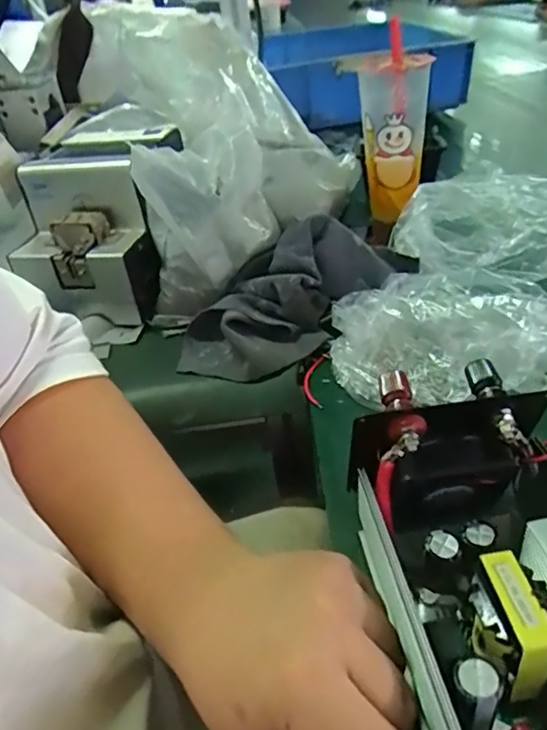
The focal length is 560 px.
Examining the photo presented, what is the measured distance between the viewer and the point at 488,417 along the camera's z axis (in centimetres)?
27.3

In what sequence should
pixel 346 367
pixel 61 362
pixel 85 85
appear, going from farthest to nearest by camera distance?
pixel 85 85 > pixel 346 367 > pixel 61 362

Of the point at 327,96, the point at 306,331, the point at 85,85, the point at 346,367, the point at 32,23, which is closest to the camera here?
the point at 346,367

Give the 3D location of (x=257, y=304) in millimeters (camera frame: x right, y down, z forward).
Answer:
(-14, -55, 510)

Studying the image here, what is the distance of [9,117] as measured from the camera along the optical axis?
0.71 m

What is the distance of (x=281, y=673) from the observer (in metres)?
0.21

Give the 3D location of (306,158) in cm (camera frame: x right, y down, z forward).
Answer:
(4.1, -26.1, 71.2)

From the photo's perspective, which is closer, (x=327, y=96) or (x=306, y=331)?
(x=306, y=331)

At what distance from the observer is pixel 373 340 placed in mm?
444

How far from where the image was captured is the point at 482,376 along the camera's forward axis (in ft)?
0.95

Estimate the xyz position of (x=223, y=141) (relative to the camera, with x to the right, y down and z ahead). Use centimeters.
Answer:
(-4.9, -21.6, 54.4)

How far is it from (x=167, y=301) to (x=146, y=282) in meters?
0.03

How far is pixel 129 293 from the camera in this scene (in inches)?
20.97

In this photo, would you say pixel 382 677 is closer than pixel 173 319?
Yes

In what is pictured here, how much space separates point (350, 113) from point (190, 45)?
0.50 metres

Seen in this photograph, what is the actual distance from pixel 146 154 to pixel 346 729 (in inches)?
17.03

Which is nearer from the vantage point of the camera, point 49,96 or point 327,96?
point 49,96

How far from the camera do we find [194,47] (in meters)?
0.67

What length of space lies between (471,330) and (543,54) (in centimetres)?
178.5

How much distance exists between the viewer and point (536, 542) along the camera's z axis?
0.844 feet

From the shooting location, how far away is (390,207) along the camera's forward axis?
2.353 feet

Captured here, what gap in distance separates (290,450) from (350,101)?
0.83 metres

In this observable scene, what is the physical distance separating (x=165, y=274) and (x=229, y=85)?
0.28 metres
